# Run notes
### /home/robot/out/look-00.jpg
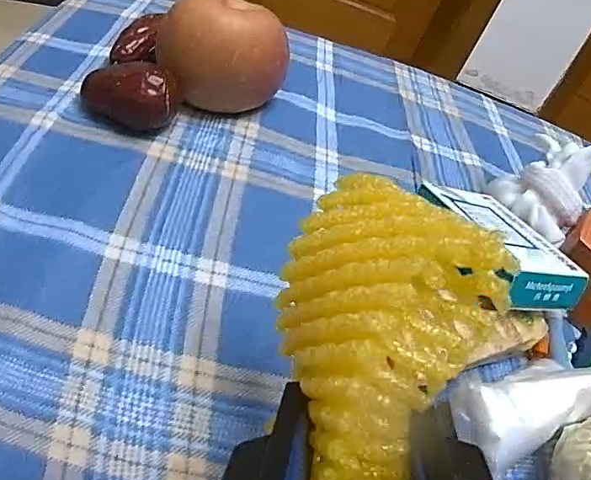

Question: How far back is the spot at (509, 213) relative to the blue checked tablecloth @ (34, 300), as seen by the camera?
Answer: 0.084 m

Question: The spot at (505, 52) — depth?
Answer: 1.540 m

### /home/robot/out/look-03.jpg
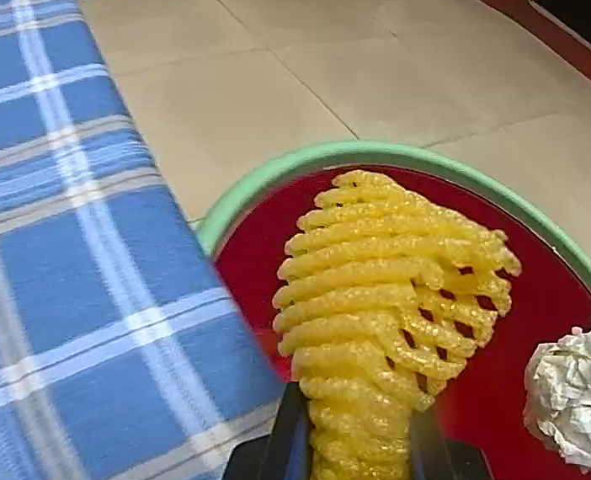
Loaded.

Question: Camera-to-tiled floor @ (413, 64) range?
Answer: 1.523 m

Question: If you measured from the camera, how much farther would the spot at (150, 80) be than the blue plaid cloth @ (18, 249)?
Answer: 1.002 m

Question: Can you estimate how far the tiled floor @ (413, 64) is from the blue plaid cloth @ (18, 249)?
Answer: 1.528 m

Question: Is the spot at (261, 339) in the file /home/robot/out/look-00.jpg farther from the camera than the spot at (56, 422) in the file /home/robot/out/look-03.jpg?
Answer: yes

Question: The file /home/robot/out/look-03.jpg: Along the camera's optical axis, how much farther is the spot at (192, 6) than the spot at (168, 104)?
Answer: 0.321 m

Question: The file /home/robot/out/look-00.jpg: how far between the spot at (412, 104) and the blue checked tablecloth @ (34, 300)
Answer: 0.294 m

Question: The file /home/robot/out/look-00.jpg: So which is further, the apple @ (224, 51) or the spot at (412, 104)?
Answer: the spot at (412, 104)

